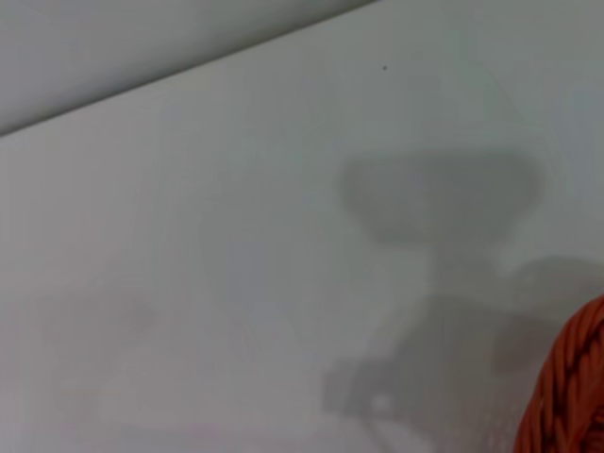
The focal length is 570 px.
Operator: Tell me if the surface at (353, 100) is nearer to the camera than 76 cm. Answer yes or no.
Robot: Yes
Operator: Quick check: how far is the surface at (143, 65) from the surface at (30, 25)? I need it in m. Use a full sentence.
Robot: distance from the surface at (143, 65) to the surface at (30, 25) is roughly 0.078 m
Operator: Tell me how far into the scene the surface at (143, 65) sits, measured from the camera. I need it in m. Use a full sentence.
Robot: From the lens, the surface at (143, 65) is about 0.389 m away.
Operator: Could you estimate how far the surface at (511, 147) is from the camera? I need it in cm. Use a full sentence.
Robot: The distance from the camera to the surface at (511, 147) is 31.0 cm.
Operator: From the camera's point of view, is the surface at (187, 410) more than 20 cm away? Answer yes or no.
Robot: Yes
